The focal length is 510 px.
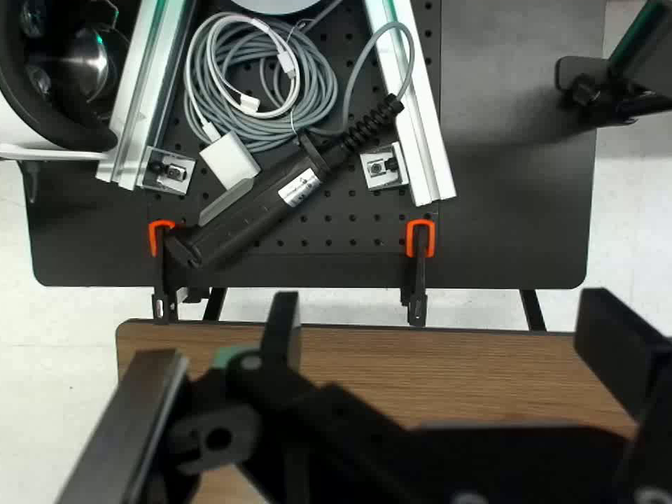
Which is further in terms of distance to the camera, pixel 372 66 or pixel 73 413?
pixel 73 413

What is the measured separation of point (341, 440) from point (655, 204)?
134.6 cm

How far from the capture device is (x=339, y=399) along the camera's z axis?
9.6 centimetres

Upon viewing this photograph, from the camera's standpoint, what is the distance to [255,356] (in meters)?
0.12

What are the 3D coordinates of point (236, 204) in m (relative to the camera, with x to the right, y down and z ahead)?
(-0.097, -0.046, 0.505)

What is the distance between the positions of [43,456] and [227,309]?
0.79 metres

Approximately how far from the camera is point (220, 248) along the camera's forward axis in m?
0.52

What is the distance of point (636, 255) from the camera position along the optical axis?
47.77 inches

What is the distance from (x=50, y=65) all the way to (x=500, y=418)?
2.001 feet

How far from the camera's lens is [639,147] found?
1171 millimetres

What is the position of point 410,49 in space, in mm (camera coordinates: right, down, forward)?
(68, -185, 467)

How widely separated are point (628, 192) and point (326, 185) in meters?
0.96

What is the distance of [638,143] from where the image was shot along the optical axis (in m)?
1.17

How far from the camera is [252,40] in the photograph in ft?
1.66

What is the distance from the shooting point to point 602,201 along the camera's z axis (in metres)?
1.20

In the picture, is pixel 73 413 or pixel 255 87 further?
pixel 73 413

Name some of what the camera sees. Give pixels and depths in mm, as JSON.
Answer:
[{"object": "wooden tabletop", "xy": [411, 372], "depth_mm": 618}, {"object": "black perforated table", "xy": [509, 211], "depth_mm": 530}]
